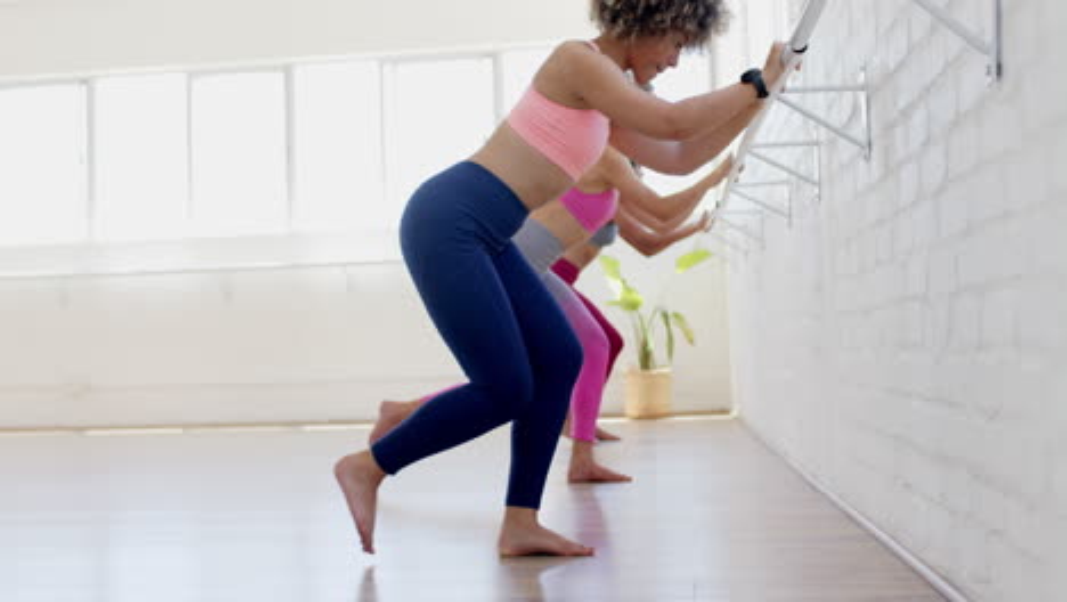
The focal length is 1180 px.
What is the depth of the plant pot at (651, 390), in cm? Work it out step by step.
Endpoints: (648, 369), (648, 419)
True span ≈ 25.4 cm
Apparent span = 419 - 369 = 50 px
Distance from the camera = focal length × true span / apparent span = 1180 × 25.4 / 50 = 599.4 cm
